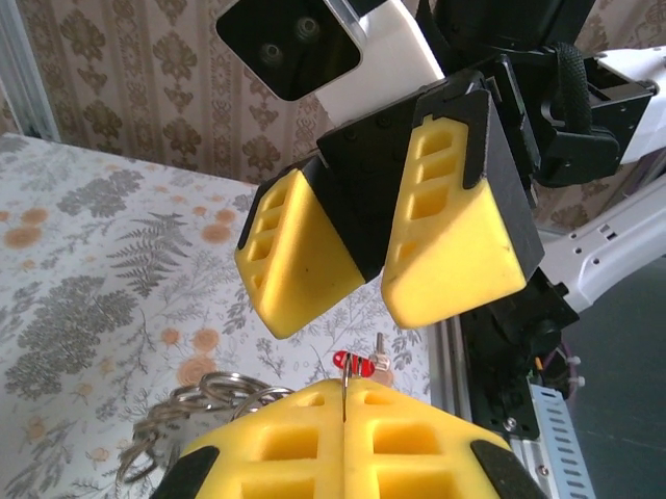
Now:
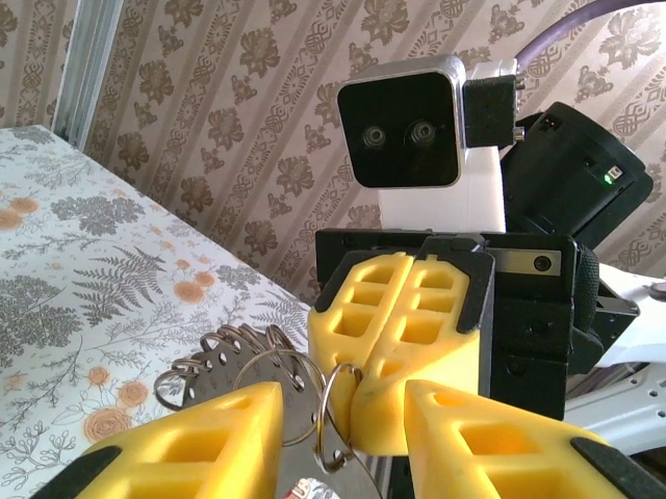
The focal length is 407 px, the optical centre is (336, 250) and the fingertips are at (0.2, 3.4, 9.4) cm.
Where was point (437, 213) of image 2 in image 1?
[376, 86]
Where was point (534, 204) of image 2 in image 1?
[488, 24]
